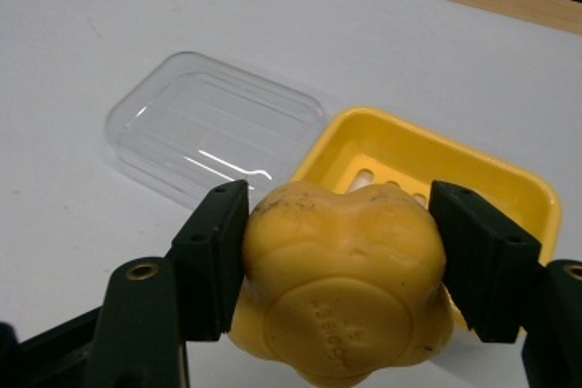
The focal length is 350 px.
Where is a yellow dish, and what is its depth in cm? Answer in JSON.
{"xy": [437, 167], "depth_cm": 20.6}
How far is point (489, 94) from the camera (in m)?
0.264
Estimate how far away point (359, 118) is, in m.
0.209
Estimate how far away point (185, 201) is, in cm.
21.7
